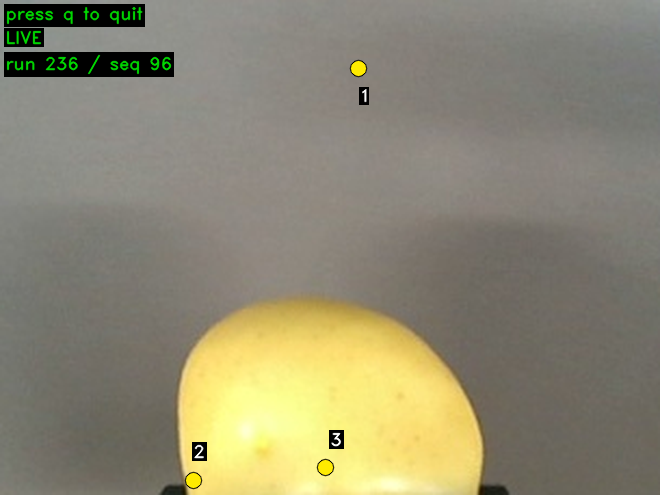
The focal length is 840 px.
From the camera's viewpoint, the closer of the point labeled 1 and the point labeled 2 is the point labeled 2.
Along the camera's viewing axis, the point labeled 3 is 0.125 meters out.
